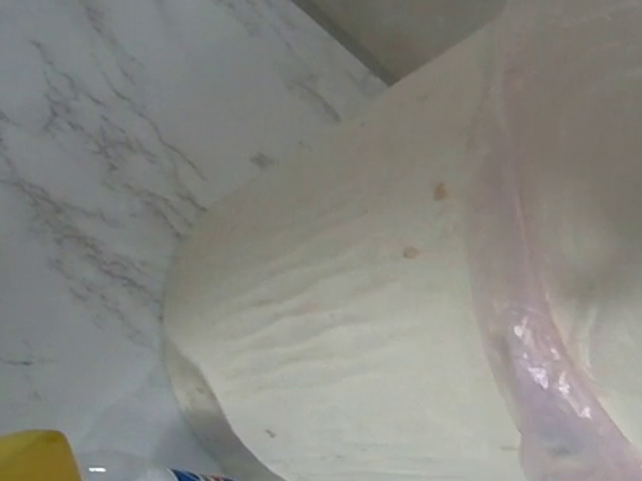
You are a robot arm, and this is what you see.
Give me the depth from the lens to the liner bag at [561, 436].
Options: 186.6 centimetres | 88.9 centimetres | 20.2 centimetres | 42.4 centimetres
20.2 centimetres
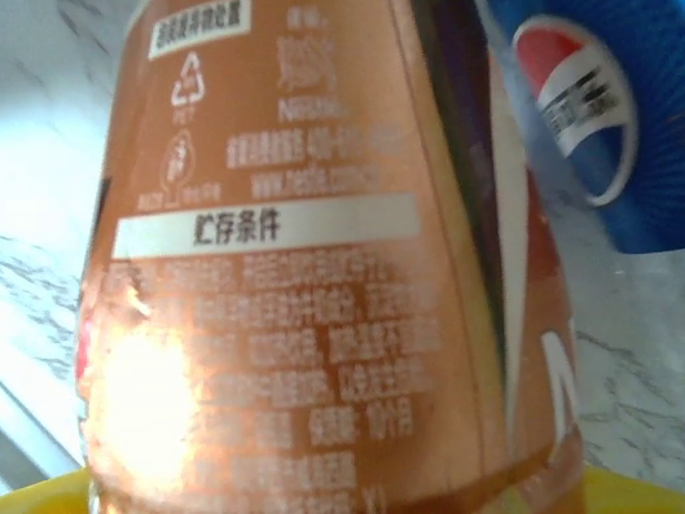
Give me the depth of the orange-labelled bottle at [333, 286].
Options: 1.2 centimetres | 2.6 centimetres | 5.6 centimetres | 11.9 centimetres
5.6 centimetres
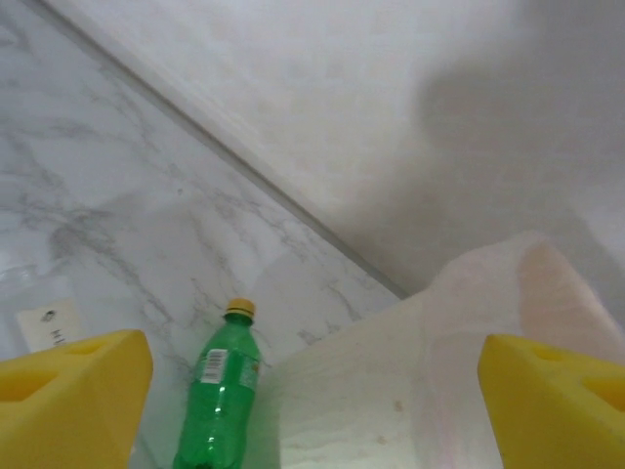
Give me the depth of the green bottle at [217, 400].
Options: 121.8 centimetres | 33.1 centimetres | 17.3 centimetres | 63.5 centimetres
33.1 centimetres
